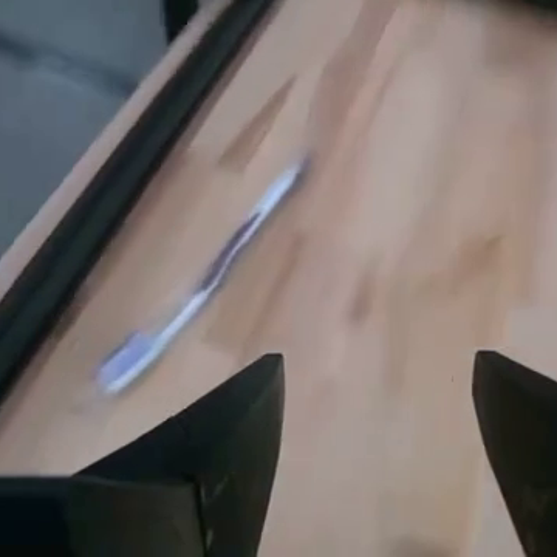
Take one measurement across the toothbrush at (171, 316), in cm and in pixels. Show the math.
Physical size ≈ 16.8 cm
Opposite edges: (102, 390), (298, 183)
Size in the image = sqrt((298 - 102)^2 + (390 - 183)^2) = 285 px
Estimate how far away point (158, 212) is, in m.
0.298
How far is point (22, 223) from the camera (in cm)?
121.4
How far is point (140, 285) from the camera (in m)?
0.273
